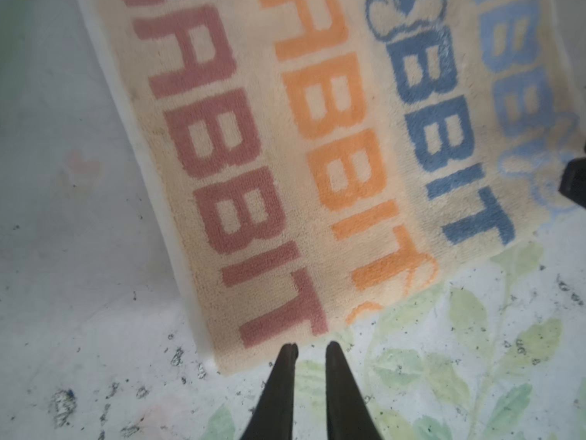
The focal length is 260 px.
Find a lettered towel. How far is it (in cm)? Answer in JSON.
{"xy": [355, 137], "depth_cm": 14.1}
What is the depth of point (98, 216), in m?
0.13
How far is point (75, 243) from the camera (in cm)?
13.1
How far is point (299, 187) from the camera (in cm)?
14.0
